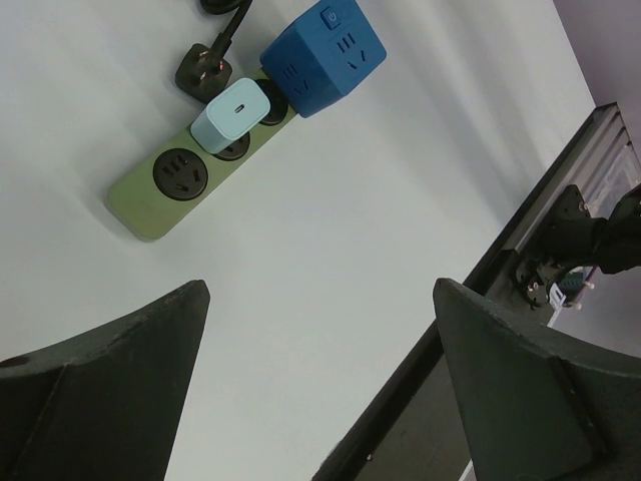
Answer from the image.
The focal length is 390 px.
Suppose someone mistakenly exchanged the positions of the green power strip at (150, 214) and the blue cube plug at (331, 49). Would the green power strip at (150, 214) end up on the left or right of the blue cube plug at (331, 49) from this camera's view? right
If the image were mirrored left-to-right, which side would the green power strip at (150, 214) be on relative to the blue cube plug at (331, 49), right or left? right
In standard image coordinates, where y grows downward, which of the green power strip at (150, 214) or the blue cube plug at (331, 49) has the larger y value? the green power strip
